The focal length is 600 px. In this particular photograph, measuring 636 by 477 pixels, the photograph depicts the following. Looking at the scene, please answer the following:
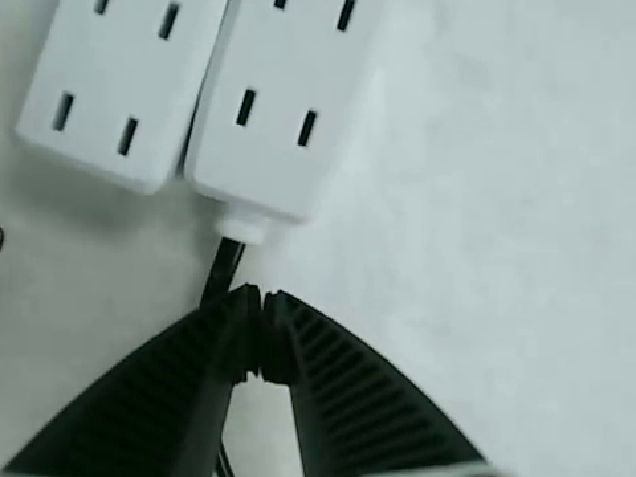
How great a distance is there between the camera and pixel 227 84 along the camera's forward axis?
10.8 centimetres

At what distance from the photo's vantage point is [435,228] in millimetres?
139

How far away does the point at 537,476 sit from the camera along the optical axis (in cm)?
15.2

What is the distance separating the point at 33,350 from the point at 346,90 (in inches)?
3.54

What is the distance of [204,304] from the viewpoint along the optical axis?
122 mm

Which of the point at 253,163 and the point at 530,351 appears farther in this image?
the point at 530,351

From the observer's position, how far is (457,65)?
133 mm

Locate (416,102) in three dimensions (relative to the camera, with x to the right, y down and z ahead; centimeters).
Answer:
(2.2, -3.0, 13.4)

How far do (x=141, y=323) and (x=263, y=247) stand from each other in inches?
1.29

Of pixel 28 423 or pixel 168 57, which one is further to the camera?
pixel 28 423

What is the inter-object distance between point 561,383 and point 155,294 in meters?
0.097

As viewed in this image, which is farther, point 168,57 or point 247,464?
point 247,464

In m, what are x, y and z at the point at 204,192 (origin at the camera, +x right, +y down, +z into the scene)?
(-0.021, -0.009, 0.113)

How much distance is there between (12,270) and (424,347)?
9.5cm

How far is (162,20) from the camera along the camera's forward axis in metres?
0.106

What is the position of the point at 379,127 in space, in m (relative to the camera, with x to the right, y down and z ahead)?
(0.014, -0.025, 0.134)

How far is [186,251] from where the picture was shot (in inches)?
5.23

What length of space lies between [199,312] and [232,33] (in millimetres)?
53

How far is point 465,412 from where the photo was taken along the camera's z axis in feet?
0.484

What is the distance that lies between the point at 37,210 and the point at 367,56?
7.7cm

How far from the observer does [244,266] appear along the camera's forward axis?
136 mm
